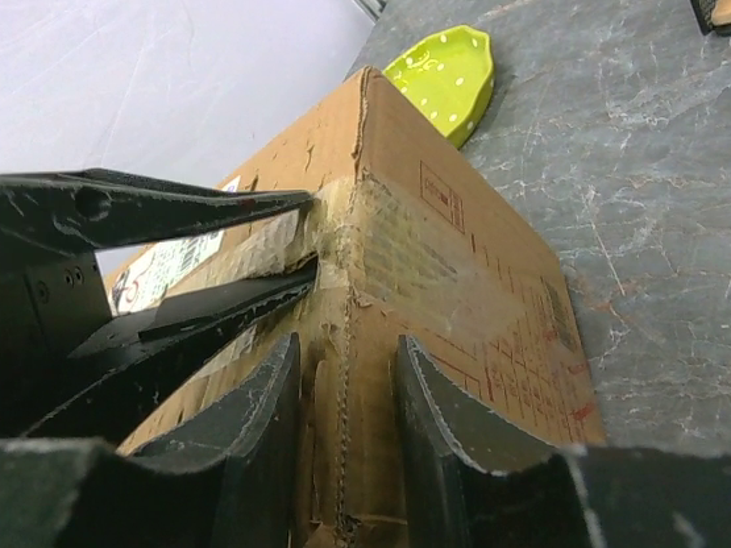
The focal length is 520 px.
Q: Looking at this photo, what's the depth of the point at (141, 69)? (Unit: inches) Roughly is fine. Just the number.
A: 25
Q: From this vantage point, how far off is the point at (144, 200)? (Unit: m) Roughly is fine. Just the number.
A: 0.13
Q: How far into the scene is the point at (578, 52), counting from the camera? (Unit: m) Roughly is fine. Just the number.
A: 0.41
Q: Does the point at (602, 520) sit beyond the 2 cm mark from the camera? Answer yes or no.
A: yes
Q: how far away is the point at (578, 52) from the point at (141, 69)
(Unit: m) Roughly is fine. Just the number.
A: 0.51
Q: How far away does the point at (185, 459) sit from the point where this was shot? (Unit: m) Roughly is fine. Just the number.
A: 0.07
